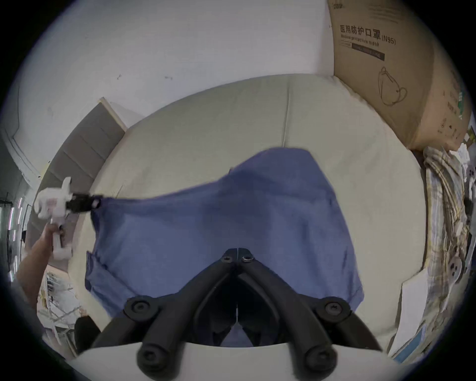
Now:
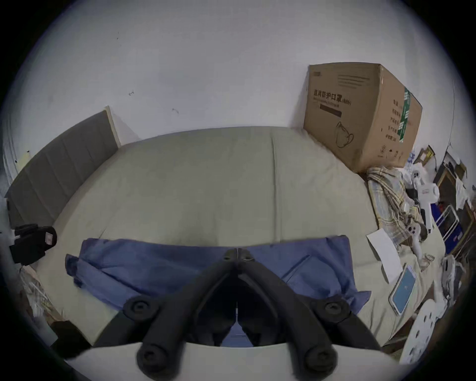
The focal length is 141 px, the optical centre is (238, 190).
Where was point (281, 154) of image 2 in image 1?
[298, 112]
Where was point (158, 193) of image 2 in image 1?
[139, 191]
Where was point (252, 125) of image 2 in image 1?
[265, 75]
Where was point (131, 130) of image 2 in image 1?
[132, 111]
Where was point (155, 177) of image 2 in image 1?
[142, 167]
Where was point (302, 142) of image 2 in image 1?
[333, 94]
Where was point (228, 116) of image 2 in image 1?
[233, 69]
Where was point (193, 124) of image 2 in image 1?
[194, 87]
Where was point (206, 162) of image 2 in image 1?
[193, 138]
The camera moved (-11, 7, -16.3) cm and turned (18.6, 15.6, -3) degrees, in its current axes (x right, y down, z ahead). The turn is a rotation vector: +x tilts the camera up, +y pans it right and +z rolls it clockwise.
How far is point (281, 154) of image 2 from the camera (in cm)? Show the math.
Match in image 1: (298, 112)
Lens distortion: too large to triangulate
Depth by eye ≈ 57.2 cm
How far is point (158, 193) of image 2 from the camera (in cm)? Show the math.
Match in image 1: (139, 191)
Lens distortion: too large to triangulate
Depth by eye ≈ 39.8 cm
